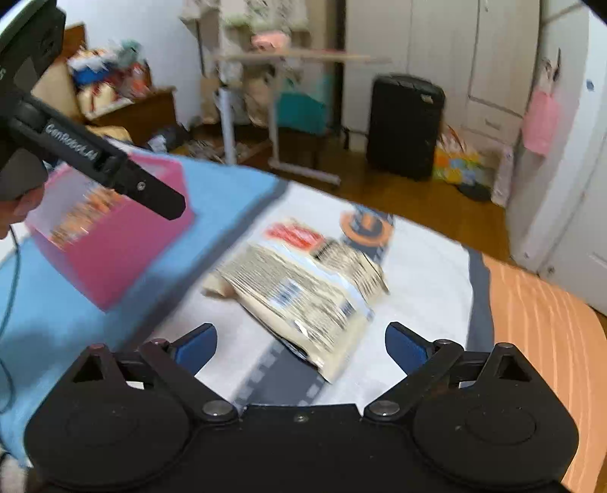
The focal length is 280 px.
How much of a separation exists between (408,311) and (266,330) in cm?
15.7

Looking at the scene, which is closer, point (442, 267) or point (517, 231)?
point (442, 267)

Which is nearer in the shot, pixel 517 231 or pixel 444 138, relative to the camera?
pixel 517 231

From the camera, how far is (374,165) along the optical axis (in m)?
1.420

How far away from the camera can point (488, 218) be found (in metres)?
1.179

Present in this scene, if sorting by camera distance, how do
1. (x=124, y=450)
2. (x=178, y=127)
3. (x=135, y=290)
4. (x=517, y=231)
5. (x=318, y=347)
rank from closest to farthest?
(x=124, y=450) < (x=318, y=347) < (x=135, y=290) < (x=517, y=231) < (x=178, y=127)

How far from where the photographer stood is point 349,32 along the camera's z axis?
1.092 m

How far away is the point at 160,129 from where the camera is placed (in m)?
1.134

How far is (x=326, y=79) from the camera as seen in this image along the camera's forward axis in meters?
1.239

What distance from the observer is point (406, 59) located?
109.9 cm

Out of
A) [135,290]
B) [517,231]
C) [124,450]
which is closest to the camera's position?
[124,450]

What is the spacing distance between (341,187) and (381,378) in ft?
3.873

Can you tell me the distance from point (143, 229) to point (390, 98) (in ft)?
4.141

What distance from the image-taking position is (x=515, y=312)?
28.8 centimetres

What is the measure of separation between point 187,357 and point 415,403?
8.1 cm

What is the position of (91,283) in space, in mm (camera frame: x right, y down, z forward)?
(-231, 20, 252)

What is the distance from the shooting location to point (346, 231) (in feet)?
1.328

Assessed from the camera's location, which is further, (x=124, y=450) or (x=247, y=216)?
(x=247, y=216)

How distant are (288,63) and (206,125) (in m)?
0.727

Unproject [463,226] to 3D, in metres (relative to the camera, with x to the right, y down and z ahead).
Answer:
(0.744, -0.174, 1.123)

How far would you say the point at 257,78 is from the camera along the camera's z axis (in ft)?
4.156

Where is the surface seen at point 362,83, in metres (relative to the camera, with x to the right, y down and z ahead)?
(0.348, -0.996, 1.289)

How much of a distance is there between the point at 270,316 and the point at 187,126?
1881 millimetres
